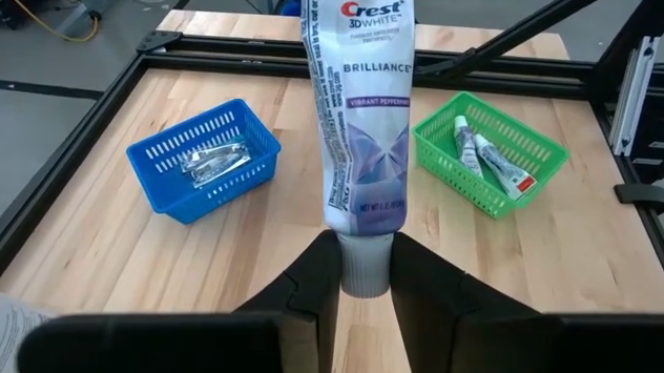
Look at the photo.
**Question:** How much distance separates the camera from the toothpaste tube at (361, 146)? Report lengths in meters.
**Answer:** 0.086 m

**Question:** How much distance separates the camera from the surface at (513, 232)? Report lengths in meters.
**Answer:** 0.394 m

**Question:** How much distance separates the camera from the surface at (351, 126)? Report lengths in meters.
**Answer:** 0.085 m

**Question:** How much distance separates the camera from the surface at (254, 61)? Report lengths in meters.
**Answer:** 0.564 m

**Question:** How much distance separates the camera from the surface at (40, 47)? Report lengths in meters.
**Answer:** 2.102 m

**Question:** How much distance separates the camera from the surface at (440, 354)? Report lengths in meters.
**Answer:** 0.065 m

